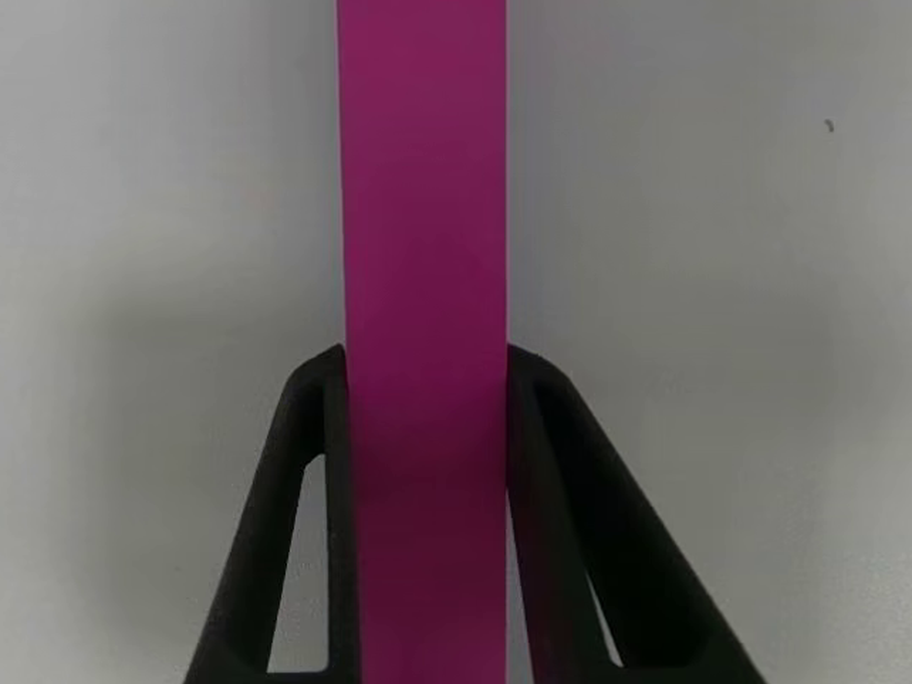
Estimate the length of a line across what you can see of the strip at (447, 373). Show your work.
Actual size ≈ 1.9 cm
Edge pixels: (349, 373), (507, 373)
Size in the image = 507 - 349 = 158 px
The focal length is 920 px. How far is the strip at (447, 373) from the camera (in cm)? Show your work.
Distance = focal length × actual size / size in the image = 920 × 1.9 / 158 = 11.1 cm
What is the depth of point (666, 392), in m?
0.125
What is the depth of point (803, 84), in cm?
11.7
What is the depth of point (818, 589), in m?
0.126
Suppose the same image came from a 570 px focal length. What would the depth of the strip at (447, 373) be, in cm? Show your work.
Distance = focal length × actual size / size in the image = 570 × 1.9 / 158 = 6.9 cm
